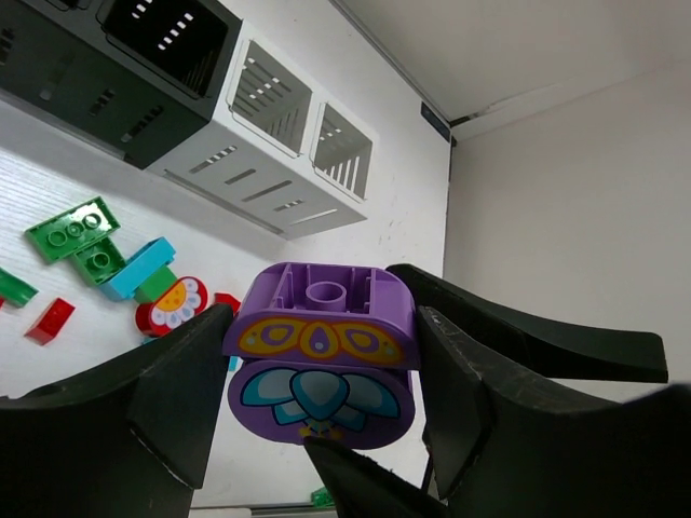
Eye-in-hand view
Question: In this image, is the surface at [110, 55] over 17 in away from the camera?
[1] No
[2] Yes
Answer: 1

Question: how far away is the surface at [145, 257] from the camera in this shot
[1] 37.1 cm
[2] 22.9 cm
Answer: 1

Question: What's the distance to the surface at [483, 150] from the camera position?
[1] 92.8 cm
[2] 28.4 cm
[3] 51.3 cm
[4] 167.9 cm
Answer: 1

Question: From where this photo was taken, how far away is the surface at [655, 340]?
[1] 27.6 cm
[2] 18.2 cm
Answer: 2

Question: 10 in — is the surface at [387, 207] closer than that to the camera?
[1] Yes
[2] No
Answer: 2

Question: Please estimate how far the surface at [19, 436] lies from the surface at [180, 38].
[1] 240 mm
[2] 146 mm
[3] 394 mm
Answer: 3

